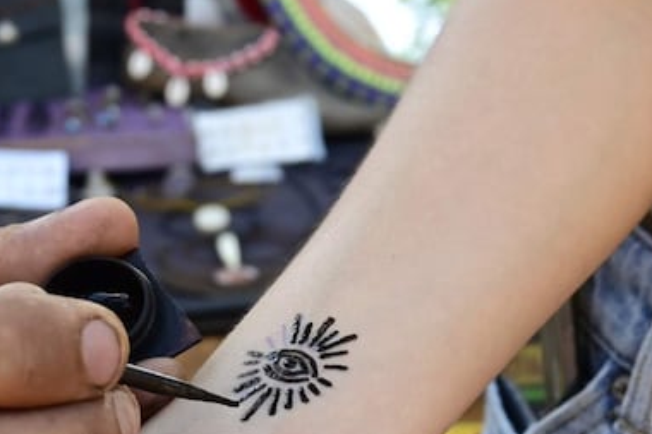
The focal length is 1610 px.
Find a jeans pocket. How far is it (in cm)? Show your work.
Position in the image: (551, 422)
Edge pixels: (486, 429), (613, 397)
Size in pixels = √((613 - 486)² + (429 - 397)²) = 131 px
True size ≈ 4.2 cm
Distance = focal length · true size / size in pixels = 1610 · 4.2 / 131 = 51.6 cm
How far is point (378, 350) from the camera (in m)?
0.465
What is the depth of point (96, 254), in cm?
46.9
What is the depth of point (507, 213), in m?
0.464
